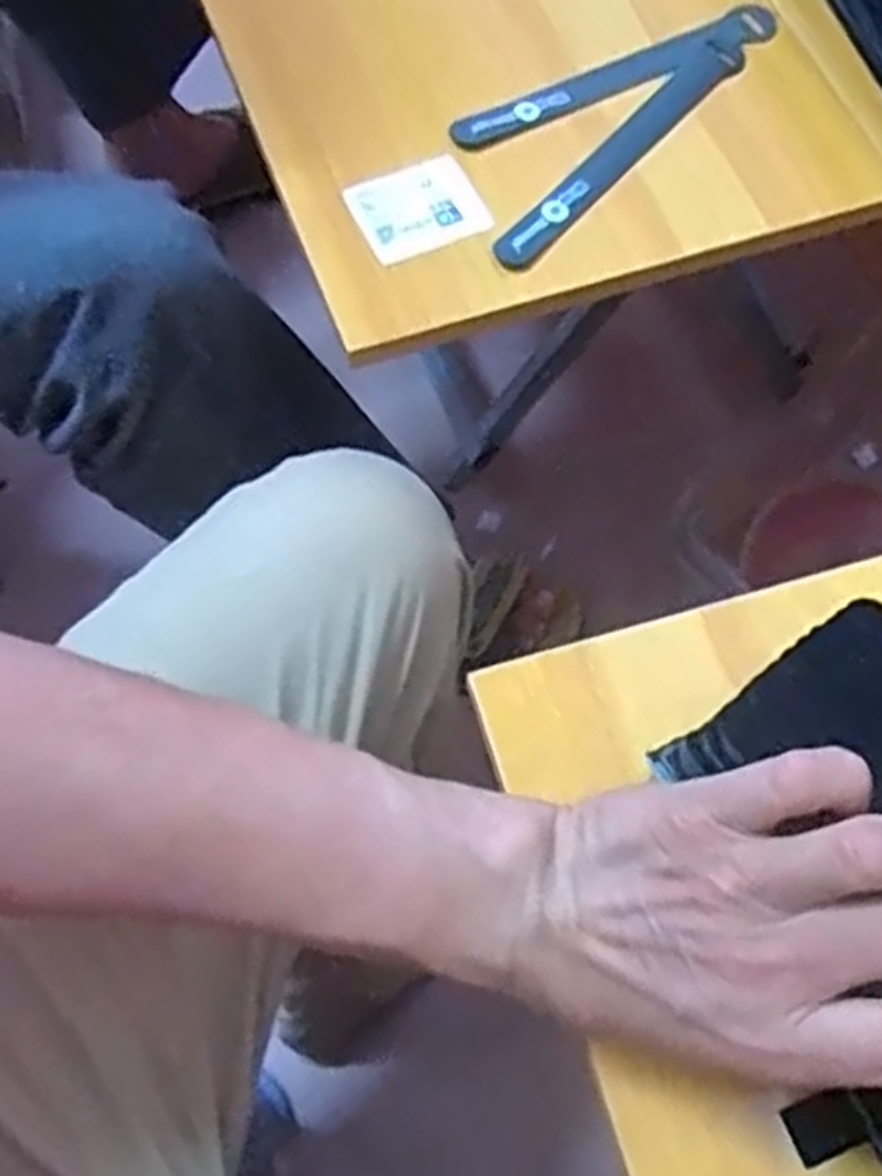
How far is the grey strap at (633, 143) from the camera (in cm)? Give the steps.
Opposite edges: (500, 267), (737, 44)
Actual size ≈ 16.5 cm
Size in pixels = sqrt((737 - 500)^2 + (267 - 44)^2) = 325 px
Focal length ≈ 1120 px
Distance = focal length * actual size / size in pixels = 1120 * 16.5 / 325 = 56.9 cm
